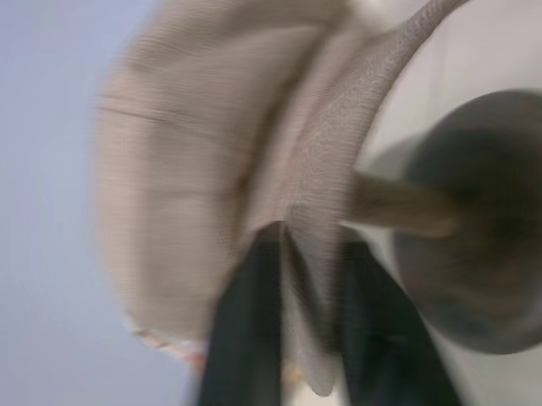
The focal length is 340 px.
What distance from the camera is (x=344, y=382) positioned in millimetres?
70

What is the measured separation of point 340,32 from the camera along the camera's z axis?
149 mm

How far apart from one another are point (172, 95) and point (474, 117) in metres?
0.19

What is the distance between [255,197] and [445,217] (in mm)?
128

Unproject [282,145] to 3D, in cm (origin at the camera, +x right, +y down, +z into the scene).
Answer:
(0.4, -2.4, 13.4)

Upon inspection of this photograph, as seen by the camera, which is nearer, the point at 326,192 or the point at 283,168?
the point at 326,192

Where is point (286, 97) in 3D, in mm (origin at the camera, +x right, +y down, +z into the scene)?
(6, -44, 137)

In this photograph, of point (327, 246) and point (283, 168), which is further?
point (283, 168)

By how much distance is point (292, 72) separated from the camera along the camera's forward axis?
0.452ft

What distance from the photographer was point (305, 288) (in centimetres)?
8.3

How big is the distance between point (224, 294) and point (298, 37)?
0.12m

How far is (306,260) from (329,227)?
1.2cm

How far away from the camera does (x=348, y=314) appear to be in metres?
0.07

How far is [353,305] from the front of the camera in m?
0.07

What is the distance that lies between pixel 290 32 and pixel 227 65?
0.109ft

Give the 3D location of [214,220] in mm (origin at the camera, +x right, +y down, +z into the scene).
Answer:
(-22, 6, 130)

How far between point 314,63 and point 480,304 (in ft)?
0.53

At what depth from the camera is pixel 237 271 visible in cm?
7.2

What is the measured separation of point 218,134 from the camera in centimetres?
12.4

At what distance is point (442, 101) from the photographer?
0.27 metres

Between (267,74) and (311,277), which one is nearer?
(311,277)
